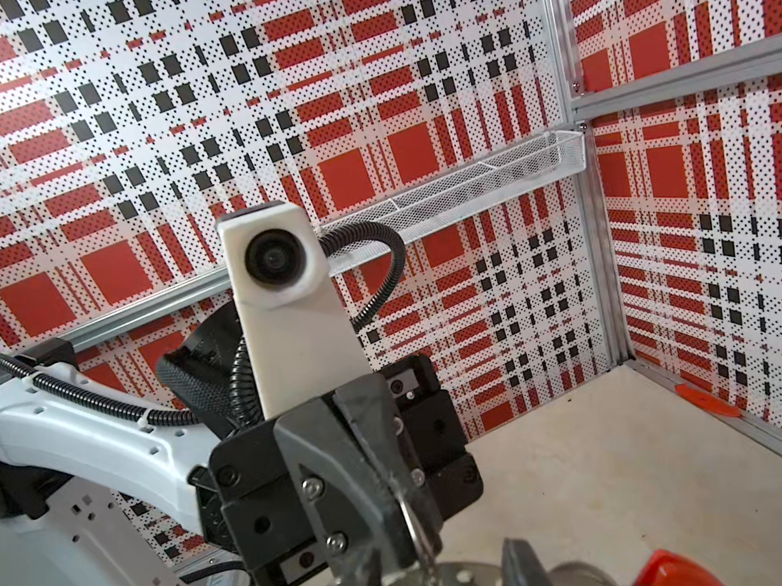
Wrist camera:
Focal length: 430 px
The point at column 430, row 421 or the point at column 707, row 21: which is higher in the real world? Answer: The point at column 707, row 21 is higher.
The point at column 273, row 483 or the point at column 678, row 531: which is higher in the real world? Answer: The point at column 273, row 483 is higher.
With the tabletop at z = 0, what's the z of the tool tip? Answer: The tips are 40.7 cm up.
